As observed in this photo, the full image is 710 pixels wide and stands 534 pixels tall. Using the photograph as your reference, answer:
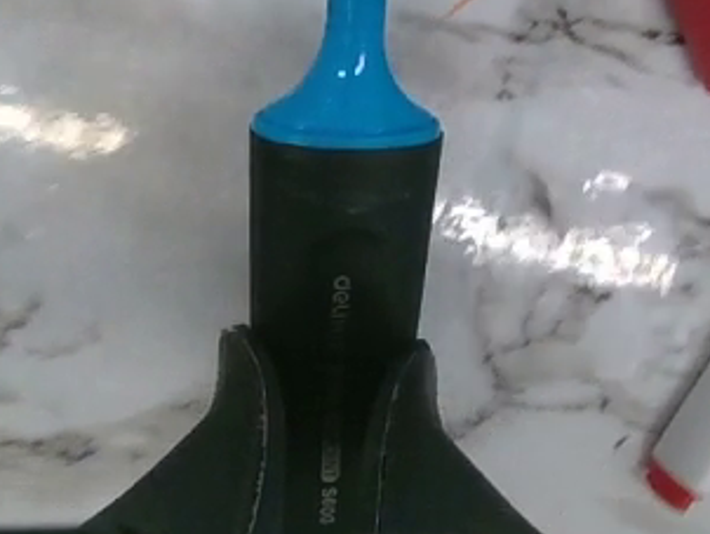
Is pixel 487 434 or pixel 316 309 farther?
pixel 487 434

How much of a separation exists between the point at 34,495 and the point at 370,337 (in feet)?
0.283

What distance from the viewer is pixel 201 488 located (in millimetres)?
90

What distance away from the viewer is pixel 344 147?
0.121 meters

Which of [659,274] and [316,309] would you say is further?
[659,274]

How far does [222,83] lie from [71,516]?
0.092 meters

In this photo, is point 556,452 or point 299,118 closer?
point 299,118

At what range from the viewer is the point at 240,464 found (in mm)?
96

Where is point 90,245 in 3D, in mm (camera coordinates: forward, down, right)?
(160, -4, -45)

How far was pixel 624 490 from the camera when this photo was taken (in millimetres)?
186

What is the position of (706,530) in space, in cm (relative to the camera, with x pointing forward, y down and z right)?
(19.2, 5.5, 7.4)

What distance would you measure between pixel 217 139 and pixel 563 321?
7.1cm

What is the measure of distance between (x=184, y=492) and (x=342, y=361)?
0.048m

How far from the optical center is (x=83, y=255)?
0.525 ft

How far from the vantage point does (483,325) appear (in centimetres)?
16.9

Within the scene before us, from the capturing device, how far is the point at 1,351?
16.7cm

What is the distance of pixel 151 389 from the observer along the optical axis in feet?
0.563
